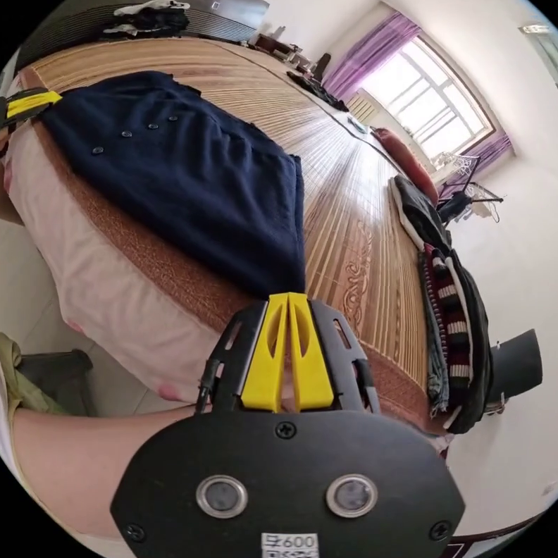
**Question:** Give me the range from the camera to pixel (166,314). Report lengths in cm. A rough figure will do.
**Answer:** 19 centimeters

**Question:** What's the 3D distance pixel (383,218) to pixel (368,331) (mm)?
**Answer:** 387 millimeters

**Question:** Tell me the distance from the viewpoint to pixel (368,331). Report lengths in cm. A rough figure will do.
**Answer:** 27 centimeters

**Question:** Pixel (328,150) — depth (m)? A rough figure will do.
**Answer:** 0.59 meters

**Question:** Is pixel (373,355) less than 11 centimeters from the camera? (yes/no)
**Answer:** no

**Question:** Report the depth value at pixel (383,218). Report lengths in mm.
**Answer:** 505 millimeters

